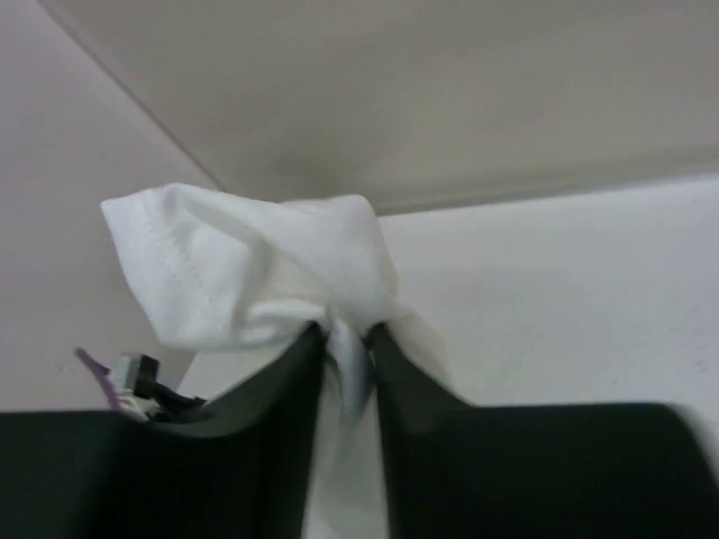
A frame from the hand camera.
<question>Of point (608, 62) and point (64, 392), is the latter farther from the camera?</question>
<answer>Yes.</answer>
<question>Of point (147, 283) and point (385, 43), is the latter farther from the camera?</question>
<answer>Yes.</answer>
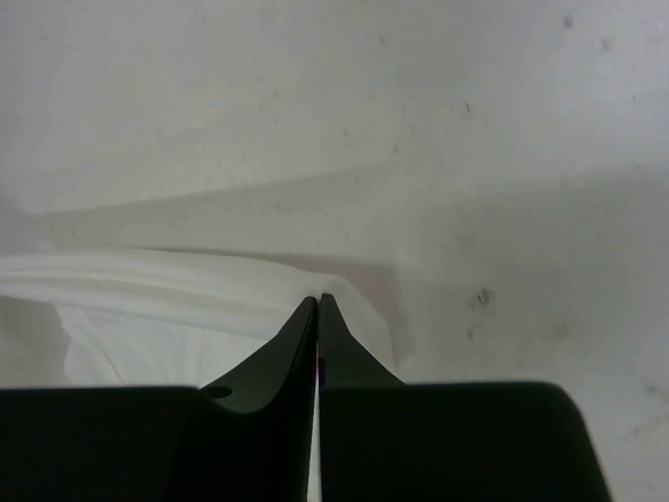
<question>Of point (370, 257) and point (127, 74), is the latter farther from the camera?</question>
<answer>Yes.</answer>
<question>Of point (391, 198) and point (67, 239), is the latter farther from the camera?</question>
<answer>Yes.</answer>
